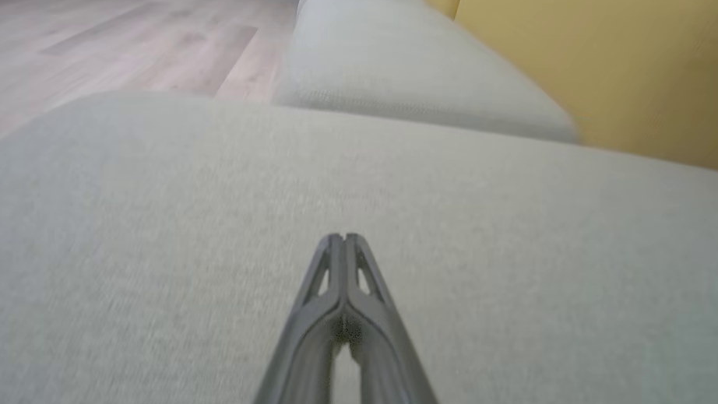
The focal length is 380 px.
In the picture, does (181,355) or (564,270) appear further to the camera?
(564,270)

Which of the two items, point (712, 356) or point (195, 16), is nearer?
point (712, 356)

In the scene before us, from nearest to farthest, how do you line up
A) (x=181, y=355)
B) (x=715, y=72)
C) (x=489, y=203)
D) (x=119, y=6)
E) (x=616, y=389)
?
(x=181, y=355) < (x=616, y=389) < (x=489, y=203) < (x=715, y=72) < (x=119, y=6)

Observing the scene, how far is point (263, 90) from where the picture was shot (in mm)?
1459

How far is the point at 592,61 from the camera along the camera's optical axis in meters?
0.763

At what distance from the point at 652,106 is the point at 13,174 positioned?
33.33 inches

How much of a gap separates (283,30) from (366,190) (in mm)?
2297

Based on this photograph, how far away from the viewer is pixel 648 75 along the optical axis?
639 millimetres

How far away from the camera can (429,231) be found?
28.1 centimetres

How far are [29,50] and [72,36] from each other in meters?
0.235

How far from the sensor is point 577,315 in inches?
9.48

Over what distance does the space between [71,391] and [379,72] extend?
0.623 metres

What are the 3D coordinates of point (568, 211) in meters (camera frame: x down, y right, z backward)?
(0.008, 0.181, -0.335)

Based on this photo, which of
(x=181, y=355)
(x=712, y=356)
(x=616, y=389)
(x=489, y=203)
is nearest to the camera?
(x=181, y=355)

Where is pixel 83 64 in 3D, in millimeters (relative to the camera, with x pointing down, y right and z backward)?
(-520, -1040, -1379)

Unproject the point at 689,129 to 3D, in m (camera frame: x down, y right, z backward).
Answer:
(-0.120, 0.549, -0.637)

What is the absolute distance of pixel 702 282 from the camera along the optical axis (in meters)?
0.288

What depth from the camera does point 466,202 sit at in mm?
319

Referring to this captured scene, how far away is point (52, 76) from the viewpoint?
1253 mm

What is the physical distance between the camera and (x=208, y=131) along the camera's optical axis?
14.25 inches

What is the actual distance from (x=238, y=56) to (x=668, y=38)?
5.296 ft

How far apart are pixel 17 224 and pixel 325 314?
26.3 centimetres

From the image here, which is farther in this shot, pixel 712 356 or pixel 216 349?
pixel 712 356
